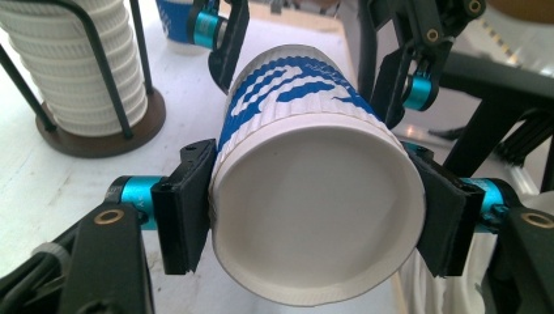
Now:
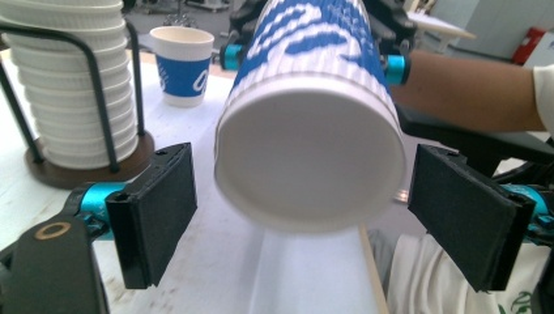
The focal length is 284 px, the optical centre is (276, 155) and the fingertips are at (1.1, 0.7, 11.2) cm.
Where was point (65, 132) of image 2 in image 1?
[73, 101]
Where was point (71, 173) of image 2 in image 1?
[85, 141]
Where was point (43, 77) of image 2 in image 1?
[39, 45]
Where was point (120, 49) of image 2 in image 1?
[118, 5]
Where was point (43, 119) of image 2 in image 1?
[47, 88]
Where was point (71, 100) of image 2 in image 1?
[73, 68]
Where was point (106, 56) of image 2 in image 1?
[104, 17]
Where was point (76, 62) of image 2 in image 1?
[72, 26]
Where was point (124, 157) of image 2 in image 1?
[136, 121]
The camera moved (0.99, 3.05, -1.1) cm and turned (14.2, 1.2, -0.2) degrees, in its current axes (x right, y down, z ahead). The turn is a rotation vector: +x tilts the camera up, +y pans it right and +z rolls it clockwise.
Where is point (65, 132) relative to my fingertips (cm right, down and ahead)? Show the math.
In image 1: (73, 101)
Lens distortion: small
Corrected for the turn = (73, 101) rotated by (-14.2, -1.2, 0.2) degrees = (67, 171)
Parallax in y = 171 − 132 = 39 px
Pixels from centre = 171 − 155 = 16 px
Depth = (focal length × move down − pixels from centre × move ahead) / parallax = (284 × 3.05 − 16 × (-1.1)) / 39 = (866.2 − (-17.6)) / 39 = 883.8 / 39 = 22.7 cm
Right of the camera = (x − centre x) × depth / focal length = (65 − 276) × 22.7 / 284 = -16.9 cm
Down from the camera = (y − centre y) × depth / focal length = (132 − 155) × 22.7 / 284 = -1.8 cm
Offset = (right, down, depth) − fingertips = (-16.9, -1.8, 22.7) − (1.1, 0.7, 11.2) = (-18.0, -2.5, 11.5) cm
Between the fingers? no
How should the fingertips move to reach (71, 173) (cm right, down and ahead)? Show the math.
In image 1: (85, 141)
Lens distortion: small
Corrected for the turn = (85, 141) rotated by (-14.2, -1.2, 0.2) degrees = (72, 212)
Parallax in y = 212 − 173 = 39 px
Pixels from centre = 212 − 155 = 57 px
Depth = (focal length × move down − pixels from centre × move ahead) / parallax = (284 × 3.05 − 57 × (-1.1)) / 39 = (866.2 − (-62.7)) / 39 = 928.9 / 39 = 23.8 cm
Right of the camera ≈ -17.4 cm
Down from the camera ≈ 1.5 cm
Offset = (right, down, depth) − fingertips = (-17.4, 1.5, 23.8) − (1.1, 0.7, 11.2) = (-18.5, 0.8, 12.6) cm
Between the fingers? no
